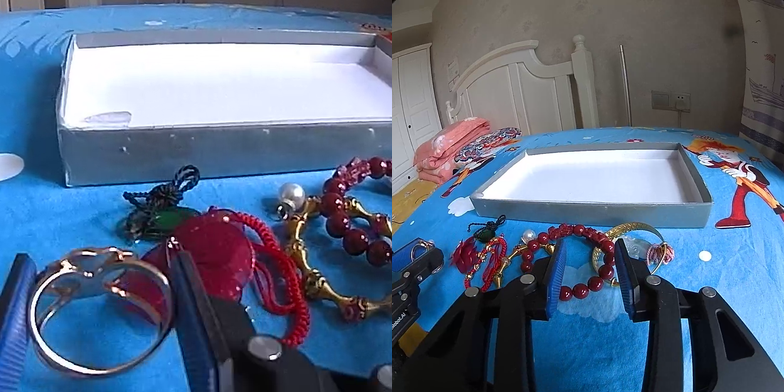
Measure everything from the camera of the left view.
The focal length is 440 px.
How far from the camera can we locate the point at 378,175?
0.727 feet

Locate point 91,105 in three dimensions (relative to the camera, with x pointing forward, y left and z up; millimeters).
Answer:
(279, 68, 60)

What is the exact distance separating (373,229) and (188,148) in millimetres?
100

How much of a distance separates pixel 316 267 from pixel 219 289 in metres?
0.059

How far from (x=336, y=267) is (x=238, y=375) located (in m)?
0.119

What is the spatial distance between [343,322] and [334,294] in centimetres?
1.2

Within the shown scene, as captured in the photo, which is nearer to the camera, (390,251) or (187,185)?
(390,251)

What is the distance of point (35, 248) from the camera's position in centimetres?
17.8

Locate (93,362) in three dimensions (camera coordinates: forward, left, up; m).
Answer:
(0.138, 0.032, -0.057)

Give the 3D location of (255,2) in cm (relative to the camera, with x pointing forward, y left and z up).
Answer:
(87.8, -14.3, 40.9)

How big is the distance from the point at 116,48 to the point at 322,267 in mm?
246

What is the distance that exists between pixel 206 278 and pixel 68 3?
2.715 ft

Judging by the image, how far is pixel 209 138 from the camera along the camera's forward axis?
0.697 ft

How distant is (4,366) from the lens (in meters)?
0.072

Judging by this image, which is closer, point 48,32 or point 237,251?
point 237,251

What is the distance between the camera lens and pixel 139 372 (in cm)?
13.7

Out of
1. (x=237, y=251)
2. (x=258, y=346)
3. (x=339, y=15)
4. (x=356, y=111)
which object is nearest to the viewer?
(x=258, y=346)

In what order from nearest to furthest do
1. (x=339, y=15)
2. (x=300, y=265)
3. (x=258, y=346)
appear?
(x=258, y=346), (x=300, y=265), (x=339, y=15)

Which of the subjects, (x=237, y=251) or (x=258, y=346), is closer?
(x=258, y=346)

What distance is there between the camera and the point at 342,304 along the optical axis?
0.159 meters

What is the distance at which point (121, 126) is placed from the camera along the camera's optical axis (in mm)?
201

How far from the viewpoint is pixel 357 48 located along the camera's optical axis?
1.263 ft

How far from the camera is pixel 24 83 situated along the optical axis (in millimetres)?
322
